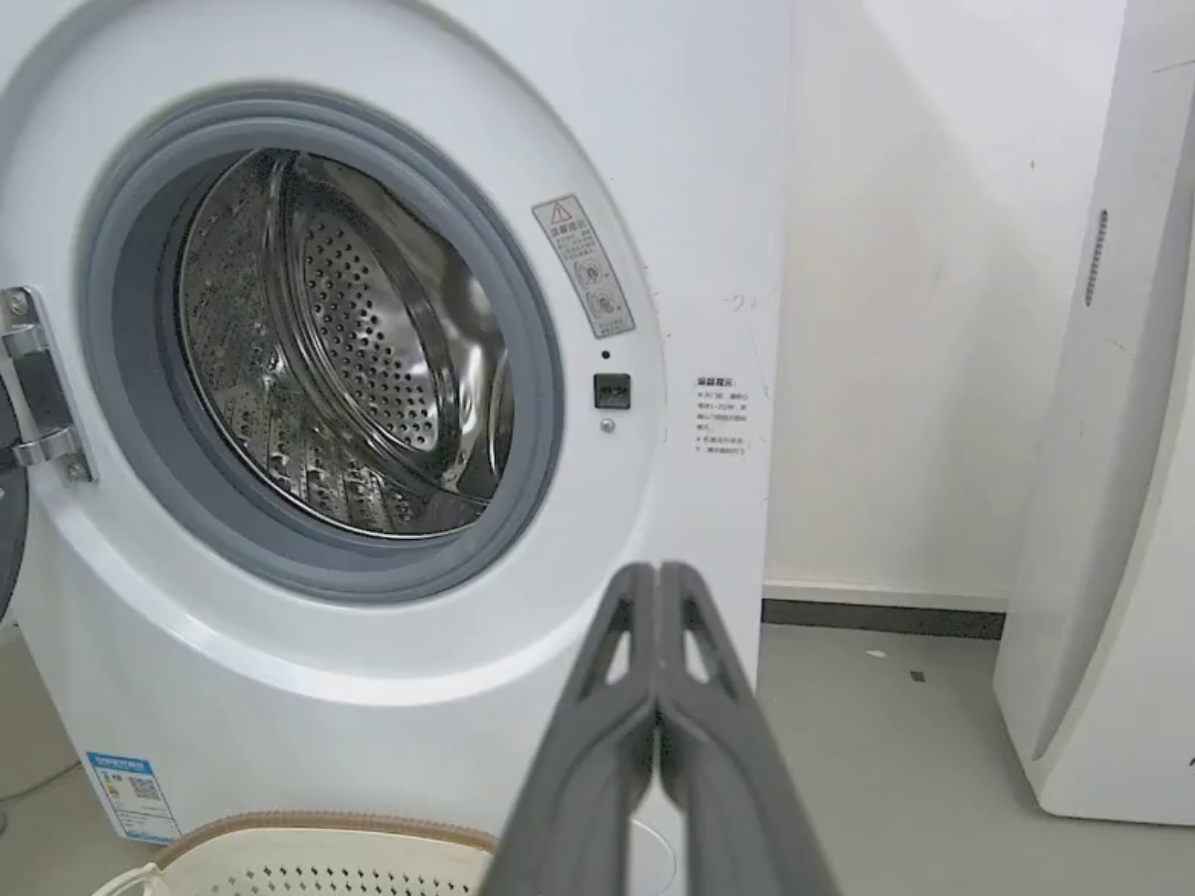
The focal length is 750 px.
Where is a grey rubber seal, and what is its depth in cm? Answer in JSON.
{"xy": [345, 567], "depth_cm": 57.1}
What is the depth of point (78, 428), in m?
0.53
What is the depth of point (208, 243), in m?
0.55
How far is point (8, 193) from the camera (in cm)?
46.6
